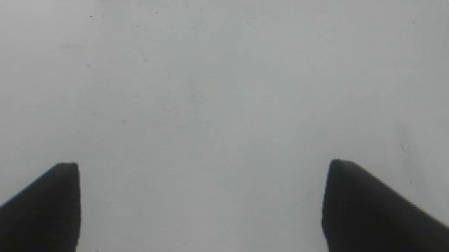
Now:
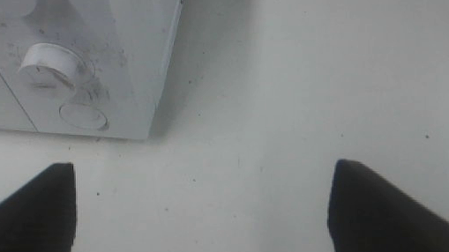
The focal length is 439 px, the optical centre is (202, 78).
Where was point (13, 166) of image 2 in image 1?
[31, 0]
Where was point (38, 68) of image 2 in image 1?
out of view
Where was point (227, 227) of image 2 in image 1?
[176, 36]
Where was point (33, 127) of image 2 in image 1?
out of view
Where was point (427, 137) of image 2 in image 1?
[309, 0]
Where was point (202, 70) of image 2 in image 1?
out of view
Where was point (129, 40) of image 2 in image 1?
out of view
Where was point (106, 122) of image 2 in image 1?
out of view
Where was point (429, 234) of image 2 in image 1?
on the gripper
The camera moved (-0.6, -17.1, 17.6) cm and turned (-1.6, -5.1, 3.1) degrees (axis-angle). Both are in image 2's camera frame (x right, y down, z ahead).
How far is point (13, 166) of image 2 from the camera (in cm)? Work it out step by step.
Same point in image 1: (31, 0)
Lens distortion: small
With the camera's turn undone = (31, 0) rotated by (1.6, 5.1, -3.1) degrees = (70, -2)
Parallax in y = -2 − 166 = -168 px
Pixels from centre = -2 − 78 = -80 px
Depth = (focal length × move down − pixels from centre × move ahead) ÷ parallax = (439 × (-17.1) − (-80) × 17.6) ÷ (-168) = (-7506.9 − (-1408)) ÷ (-168) = -6098.9 ÷ (-168) = 36.3 cm
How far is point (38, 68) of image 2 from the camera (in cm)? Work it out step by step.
Same point in image 1: out of view, so can't triangulate
Depth by eye ≈ 26.5 cm
